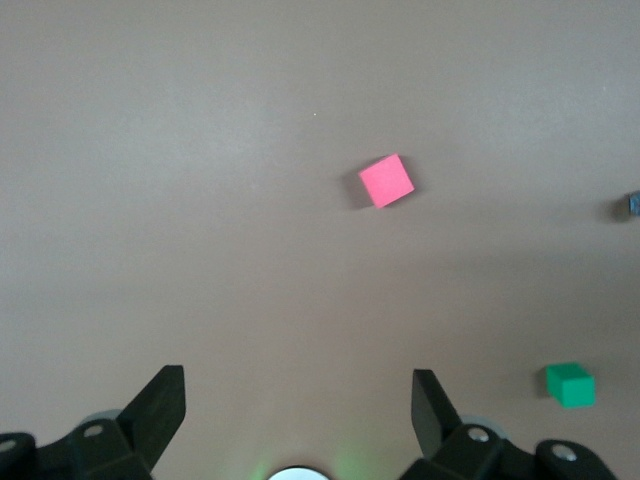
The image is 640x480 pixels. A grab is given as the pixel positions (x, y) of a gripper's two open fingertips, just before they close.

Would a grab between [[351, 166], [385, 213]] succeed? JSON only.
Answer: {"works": true}

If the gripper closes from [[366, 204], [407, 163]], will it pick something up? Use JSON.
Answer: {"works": true}

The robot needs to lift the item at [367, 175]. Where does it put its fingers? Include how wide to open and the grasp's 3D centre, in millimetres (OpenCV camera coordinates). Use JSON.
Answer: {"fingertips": [[360, 193], [408, 167]], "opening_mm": 80, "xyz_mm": [92, -96, 583]}

